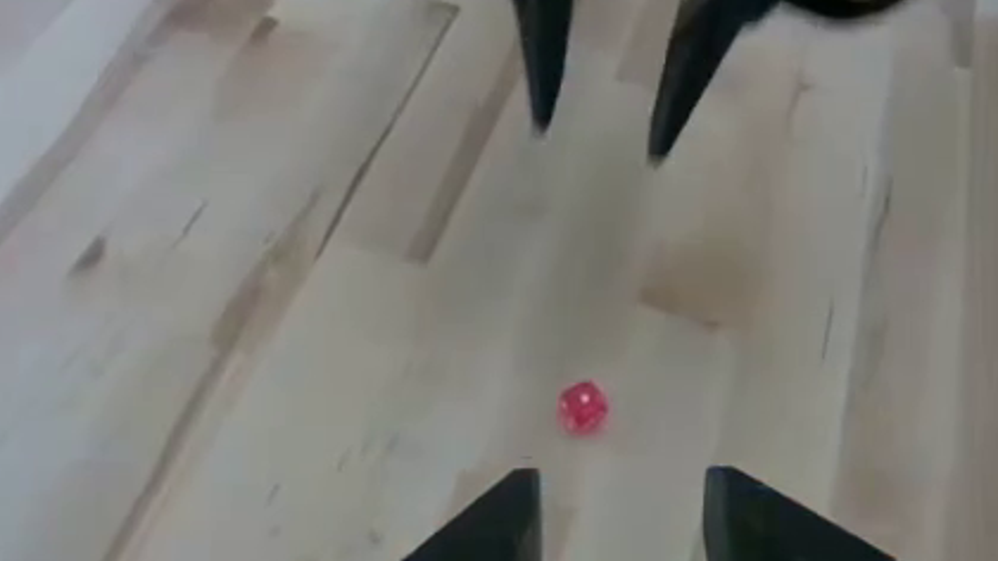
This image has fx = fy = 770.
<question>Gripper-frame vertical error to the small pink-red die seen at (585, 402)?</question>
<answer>Down 2.2 in.</answer>
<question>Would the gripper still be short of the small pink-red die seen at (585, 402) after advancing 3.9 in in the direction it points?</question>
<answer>Yes.</answer>
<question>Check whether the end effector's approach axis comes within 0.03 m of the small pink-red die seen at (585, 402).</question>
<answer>No.</answer>
